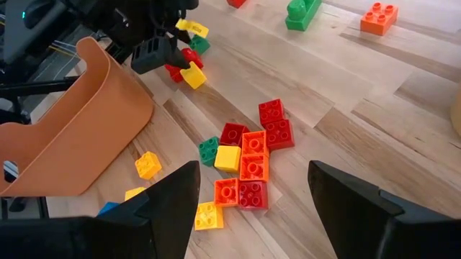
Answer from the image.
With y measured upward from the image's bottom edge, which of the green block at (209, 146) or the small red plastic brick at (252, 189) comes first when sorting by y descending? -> the green block
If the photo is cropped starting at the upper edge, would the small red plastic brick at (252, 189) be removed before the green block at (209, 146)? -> no
